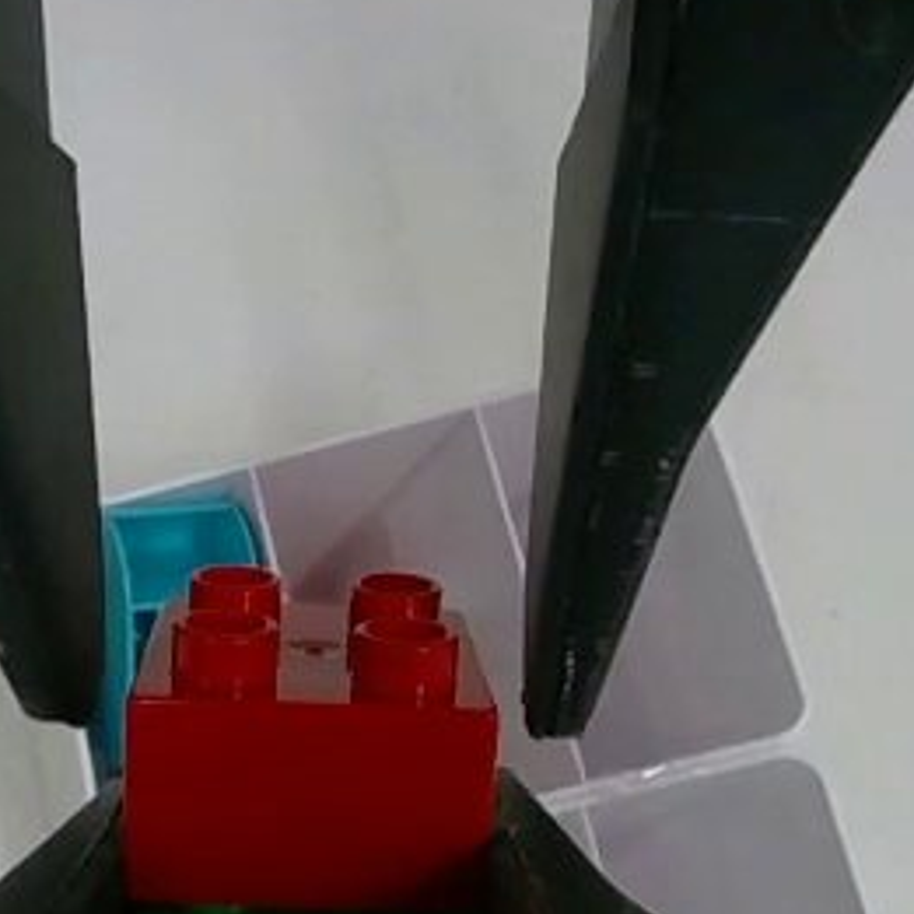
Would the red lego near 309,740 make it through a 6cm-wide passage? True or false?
true
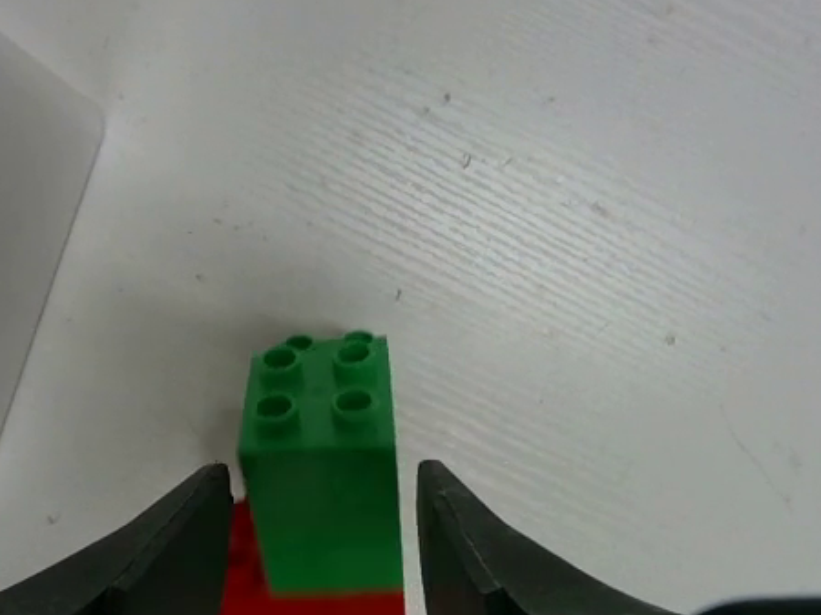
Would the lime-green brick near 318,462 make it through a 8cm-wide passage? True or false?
true
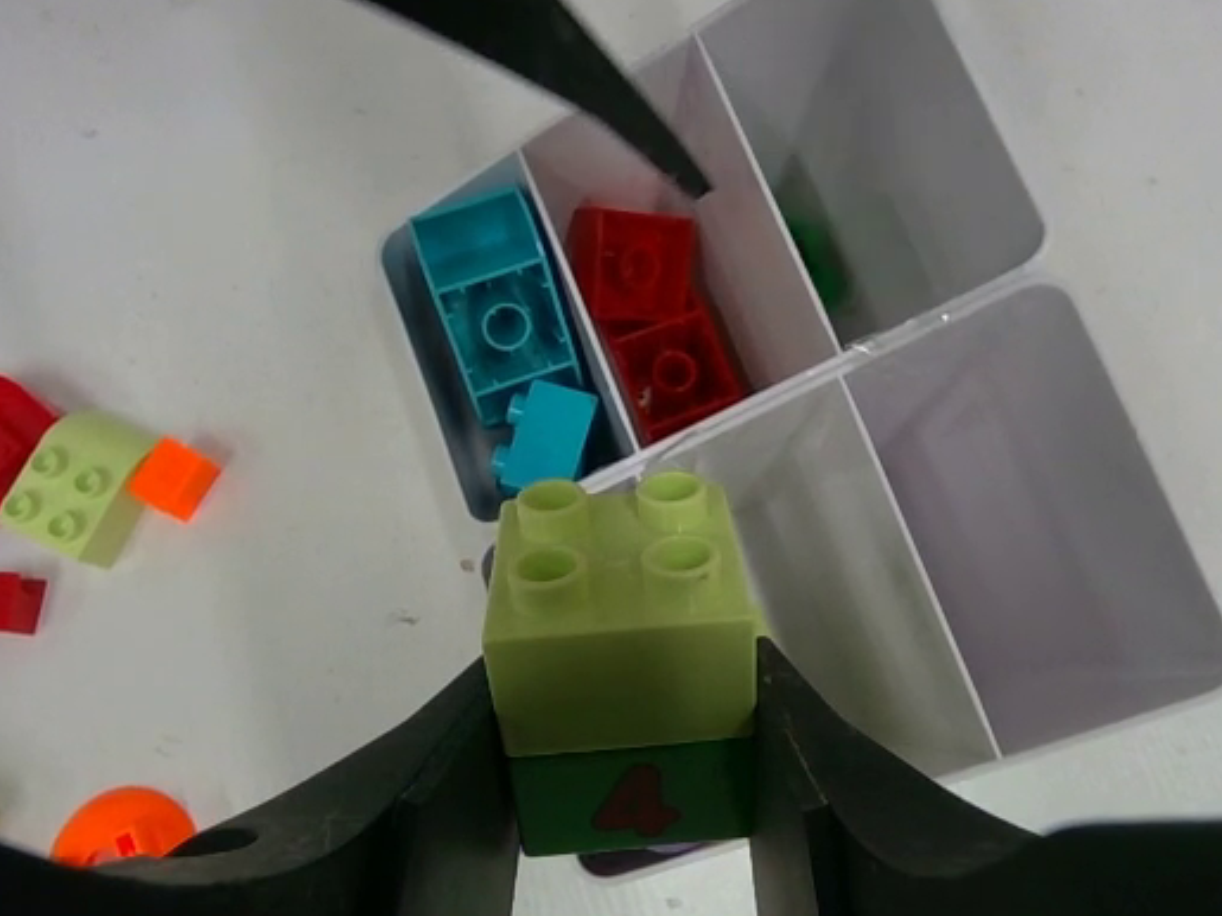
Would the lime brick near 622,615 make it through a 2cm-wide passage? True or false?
false
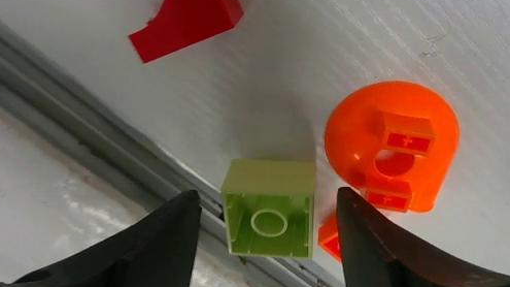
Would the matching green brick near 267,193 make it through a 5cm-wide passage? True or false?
true
